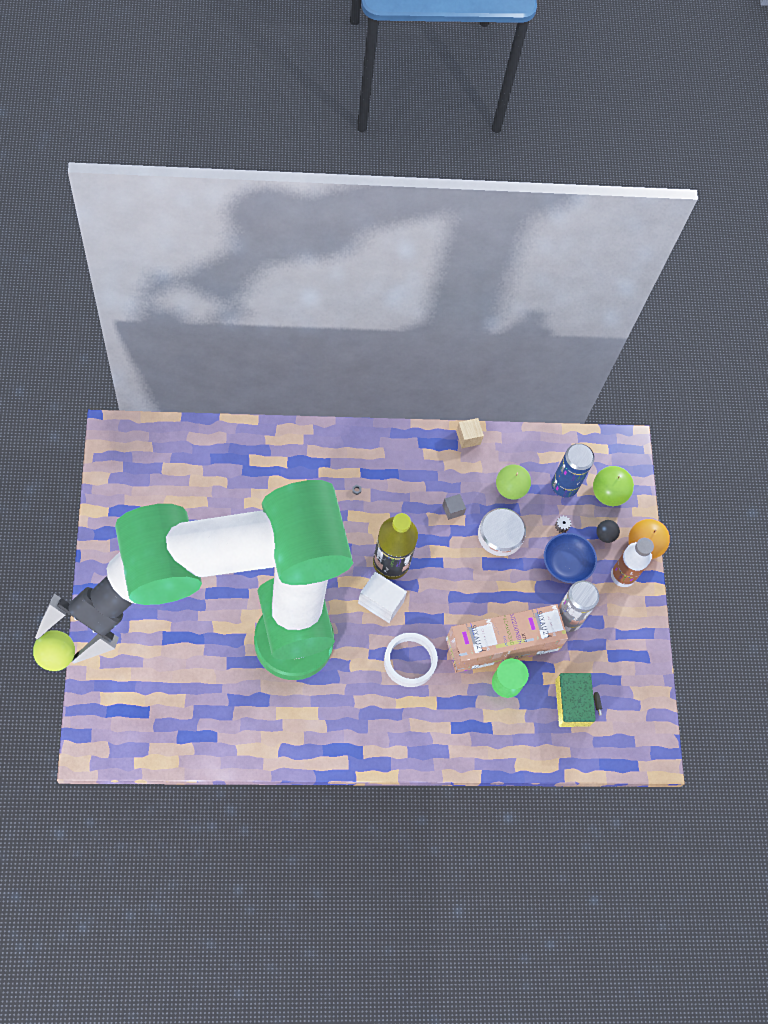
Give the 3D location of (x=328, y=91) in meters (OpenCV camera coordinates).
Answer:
(-0.156, -1.184, 3.730)

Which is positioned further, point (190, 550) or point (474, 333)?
point (474, 333)

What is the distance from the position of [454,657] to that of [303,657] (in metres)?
0.26

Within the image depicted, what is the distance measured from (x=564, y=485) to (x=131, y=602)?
0.88 m

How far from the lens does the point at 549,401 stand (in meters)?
3.04

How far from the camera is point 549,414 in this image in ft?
10.18

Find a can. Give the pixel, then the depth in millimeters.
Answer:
(501, 532), 2413 millimeters

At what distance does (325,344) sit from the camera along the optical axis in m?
2.79

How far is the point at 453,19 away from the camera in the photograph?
10.812 ft

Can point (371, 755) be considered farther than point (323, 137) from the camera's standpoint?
No

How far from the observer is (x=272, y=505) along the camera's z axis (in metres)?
1.84

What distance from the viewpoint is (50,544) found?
10.319 ft

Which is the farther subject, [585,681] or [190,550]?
[585,681]

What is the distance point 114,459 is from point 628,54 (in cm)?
225.2

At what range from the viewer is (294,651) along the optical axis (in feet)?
7.15

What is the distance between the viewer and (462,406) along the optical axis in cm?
306.1

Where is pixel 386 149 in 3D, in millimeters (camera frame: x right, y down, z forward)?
(7, -1004, 3670)

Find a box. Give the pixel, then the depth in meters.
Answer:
(506, 638), 2.296 meters

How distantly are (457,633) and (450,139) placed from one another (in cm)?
188.6
